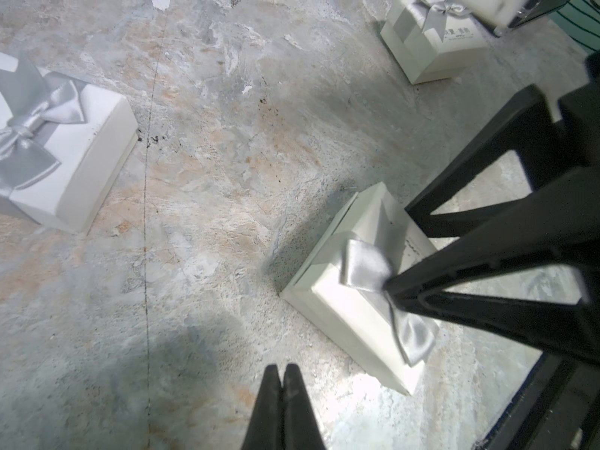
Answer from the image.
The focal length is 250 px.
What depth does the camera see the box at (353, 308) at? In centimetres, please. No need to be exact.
Approx. 12 cm

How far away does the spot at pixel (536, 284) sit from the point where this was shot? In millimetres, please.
Approx. 222 mm

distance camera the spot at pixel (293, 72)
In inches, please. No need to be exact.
Approx. 9 in

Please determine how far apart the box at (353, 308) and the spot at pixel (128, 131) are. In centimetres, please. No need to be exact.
Approx. 16 cm

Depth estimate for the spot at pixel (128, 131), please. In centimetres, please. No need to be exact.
Approx. 15 cm

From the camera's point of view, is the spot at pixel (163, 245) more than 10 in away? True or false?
False

